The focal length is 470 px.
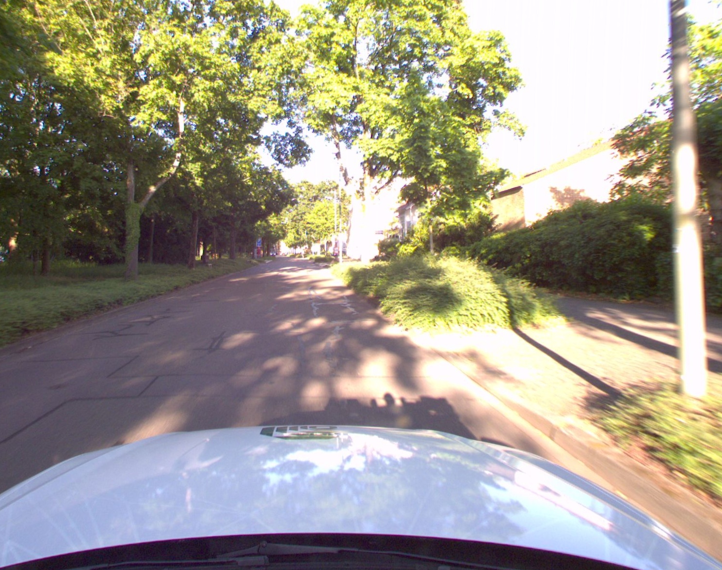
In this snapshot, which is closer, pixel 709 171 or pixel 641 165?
pixel 709 171

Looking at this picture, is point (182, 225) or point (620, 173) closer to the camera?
point (620, 173)

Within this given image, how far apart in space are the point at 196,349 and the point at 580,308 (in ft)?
26.1

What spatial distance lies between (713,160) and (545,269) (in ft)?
17.7

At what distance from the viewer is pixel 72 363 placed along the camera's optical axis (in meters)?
6.33

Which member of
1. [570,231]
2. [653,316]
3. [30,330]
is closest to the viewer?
[30,330]

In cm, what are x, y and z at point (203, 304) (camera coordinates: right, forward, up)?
(-492, 1404, -60)

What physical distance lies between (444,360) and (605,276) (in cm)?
726

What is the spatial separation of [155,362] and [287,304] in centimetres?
707

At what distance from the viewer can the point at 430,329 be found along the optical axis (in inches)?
348

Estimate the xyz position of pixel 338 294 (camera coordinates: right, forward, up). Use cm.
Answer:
(-90, 1679, -32)

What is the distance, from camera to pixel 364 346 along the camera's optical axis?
7873mm

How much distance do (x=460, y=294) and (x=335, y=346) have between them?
2904 millimetres

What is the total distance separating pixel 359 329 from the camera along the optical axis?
949cm

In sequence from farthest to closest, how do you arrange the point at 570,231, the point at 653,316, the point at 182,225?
the point at 182,225
the point at 570,231
the point at 653,316

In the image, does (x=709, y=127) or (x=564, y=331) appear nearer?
(x=564, y=331)

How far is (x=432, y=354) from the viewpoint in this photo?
732cm

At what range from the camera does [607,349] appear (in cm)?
702

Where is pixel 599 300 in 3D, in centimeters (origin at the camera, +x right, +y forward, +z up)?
(541, 1196, -31)

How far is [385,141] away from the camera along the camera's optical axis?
46.1ft

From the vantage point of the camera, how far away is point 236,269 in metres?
37.2

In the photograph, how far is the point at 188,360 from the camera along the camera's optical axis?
21.4 feet

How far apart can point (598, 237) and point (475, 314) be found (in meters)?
4.52
